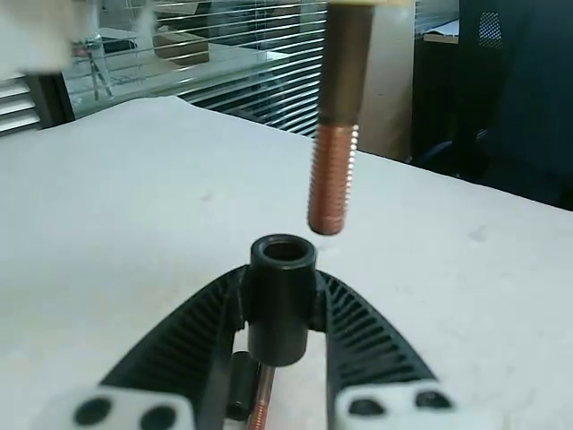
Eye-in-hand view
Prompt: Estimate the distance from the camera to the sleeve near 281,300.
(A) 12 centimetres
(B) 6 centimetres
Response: A

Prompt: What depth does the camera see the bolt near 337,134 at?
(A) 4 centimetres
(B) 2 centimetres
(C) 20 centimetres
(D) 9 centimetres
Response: D

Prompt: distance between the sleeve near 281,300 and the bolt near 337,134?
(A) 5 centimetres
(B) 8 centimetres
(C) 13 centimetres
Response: A

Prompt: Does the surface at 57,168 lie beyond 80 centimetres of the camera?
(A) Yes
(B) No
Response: B

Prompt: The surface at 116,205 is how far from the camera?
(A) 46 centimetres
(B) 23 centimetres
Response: A

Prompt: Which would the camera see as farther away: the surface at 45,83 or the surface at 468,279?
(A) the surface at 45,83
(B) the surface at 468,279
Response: A

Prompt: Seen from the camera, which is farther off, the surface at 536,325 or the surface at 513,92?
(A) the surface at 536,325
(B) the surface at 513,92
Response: B

